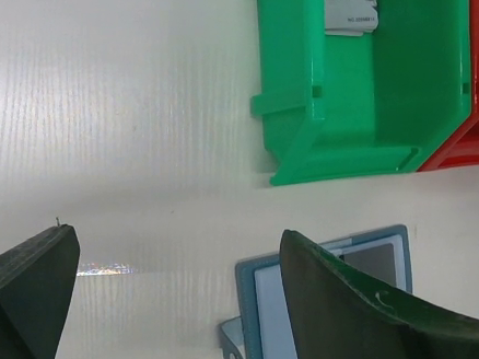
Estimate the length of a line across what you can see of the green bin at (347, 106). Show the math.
Physical size ≈ 13.2 cm
Opposite edges: (260, 53), (469, 51)
Size in pixels = √((469 − 260)² + (53 − 51)²) = 209 px
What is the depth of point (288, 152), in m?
0.266
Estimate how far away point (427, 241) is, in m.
0.369
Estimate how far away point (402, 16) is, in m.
0.306
